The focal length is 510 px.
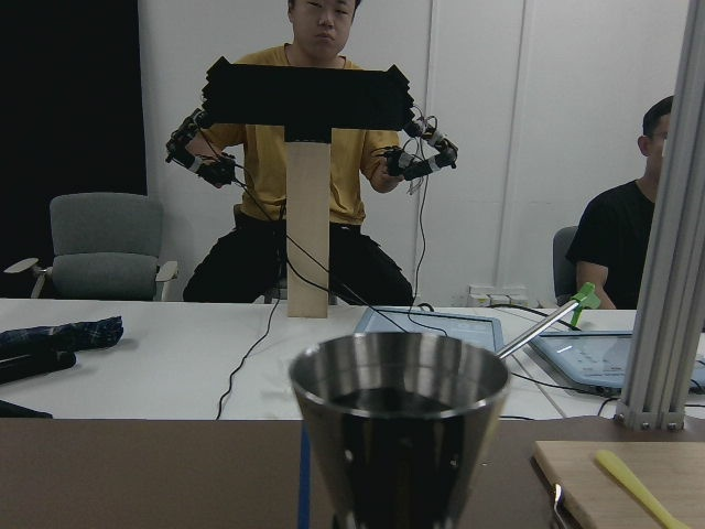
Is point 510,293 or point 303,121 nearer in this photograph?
point 303,121

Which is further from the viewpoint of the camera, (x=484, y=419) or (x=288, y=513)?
(x=288, y=513)

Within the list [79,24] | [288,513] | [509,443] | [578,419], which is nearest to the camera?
[288,513]

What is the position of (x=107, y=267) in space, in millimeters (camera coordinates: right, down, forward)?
(-984, 0, 2049)

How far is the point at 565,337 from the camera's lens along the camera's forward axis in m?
1.053

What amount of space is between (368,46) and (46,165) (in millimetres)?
1459

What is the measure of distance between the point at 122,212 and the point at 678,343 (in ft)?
6.701

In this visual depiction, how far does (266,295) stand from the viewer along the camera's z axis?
1.419 meters

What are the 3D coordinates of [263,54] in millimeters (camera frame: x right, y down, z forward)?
(-266, -633, 1523)

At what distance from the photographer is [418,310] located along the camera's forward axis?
1194mm

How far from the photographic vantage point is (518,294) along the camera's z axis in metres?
2.609

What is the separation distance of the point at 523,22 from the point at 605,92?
0.516 m

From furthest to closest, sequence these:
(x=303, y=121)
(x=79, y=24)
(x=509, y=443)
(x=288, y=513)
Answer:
(x=79, y=24), (x=303, y=121), (x=509, y=443), (x=288, y=513)

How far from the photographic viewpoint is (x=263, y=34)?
7.210 ft

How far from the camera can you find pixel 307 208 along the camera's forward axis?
3.697 ft

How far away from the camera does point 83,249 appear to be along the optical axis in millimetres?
2093

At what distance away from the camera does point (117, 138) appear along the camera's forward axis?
2150mm

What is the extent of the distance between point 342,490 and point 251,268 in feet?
3.881

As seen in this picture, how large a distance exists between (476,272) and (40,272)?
6.349ft

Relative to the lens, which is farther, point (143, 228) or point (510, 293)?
point (510, 293)

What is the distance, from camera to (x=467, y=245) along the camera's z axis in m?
2.540

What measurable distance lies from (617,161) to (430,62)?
1.049 m

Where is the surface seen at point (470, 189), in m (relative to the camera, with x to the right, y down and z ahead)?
(0.566, -0.377, 2.465)
